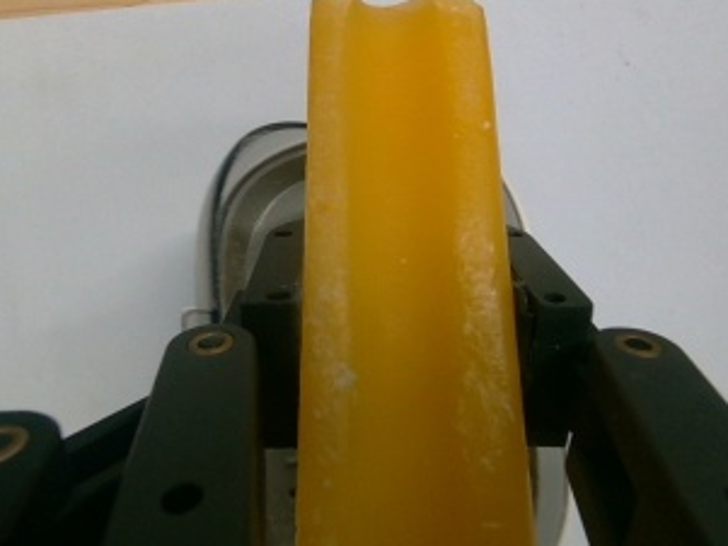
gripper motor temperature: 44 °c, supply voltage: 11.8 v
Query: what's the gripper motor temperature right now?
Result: 44 °c
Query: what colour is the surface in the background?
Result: it's a pale greyish white.
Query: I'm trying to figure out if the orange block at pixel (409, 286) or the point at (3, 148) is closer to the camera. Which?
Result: the orange block at pixel (409, 286)
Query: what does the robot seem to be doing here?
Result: gripping a long grooved piece
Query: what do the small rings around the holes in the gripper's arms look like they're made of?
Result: brass or similar metal
